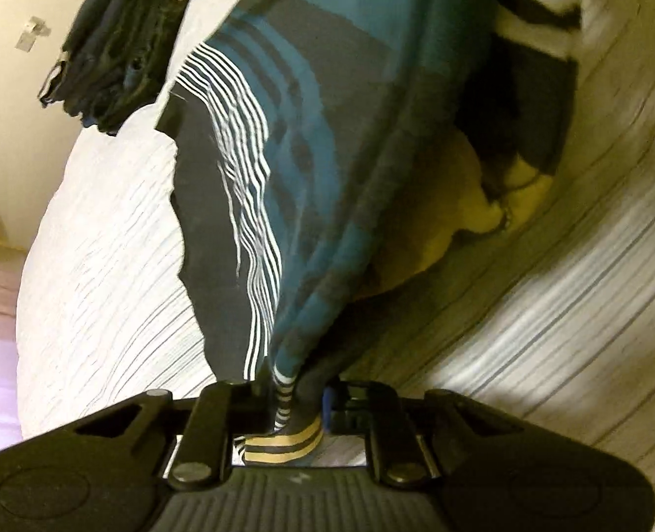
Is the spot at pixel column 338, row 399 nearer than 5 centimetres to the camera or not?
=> no
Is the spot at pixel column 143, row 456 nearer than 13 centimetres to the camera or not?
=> yes
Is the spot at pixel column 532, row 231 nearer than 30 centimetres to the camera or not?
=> yes
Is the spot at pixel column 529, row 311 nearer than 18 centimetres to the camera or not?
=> yes
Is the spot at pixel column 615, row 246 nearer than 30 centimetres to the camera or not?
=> yes
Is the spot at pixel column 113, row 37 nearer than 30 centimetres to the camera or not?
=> no
